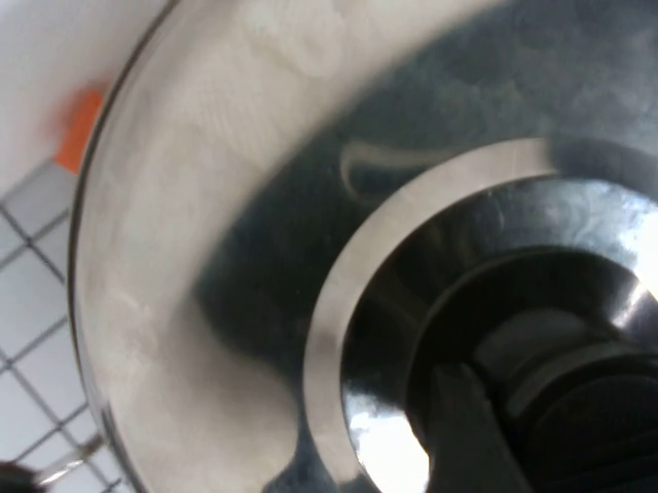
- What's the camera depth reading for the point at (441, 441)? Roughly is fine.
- about 85 mm
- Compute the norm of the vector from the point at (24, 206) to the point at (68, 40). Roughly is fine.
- about 87 mm
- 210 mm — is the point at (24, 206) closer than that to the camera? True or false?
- false
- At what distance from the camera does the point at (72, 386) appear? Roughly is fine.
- about 293 mm
